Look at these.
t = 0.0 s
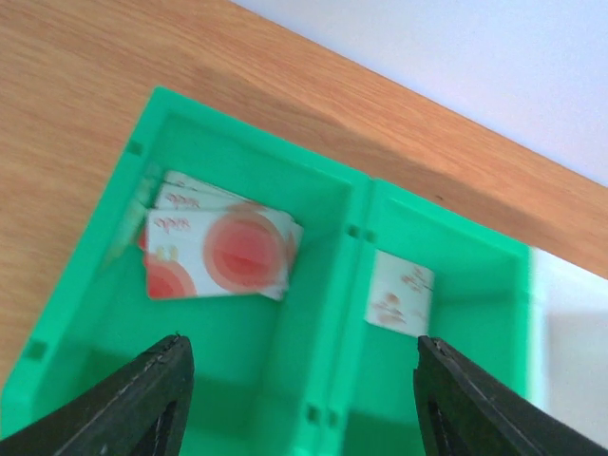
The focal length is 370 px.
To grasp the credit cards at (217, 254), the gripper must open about 0.094 m.
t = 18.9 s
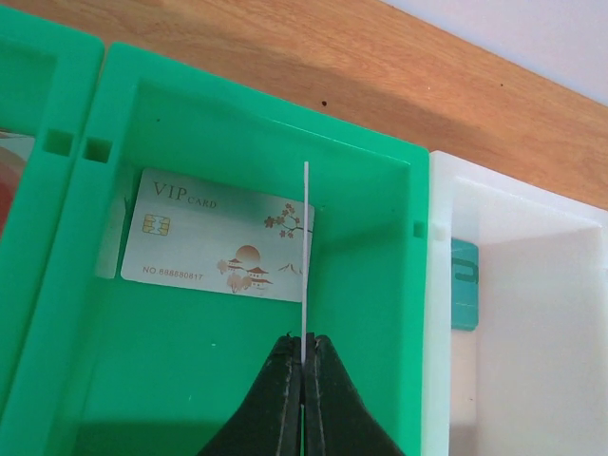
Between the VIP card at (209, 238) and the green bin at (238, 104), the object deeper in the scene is the VIP card.
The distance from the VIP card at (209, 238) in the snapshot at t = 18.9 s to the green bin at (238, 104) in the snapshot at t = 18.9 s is 0.080 m.
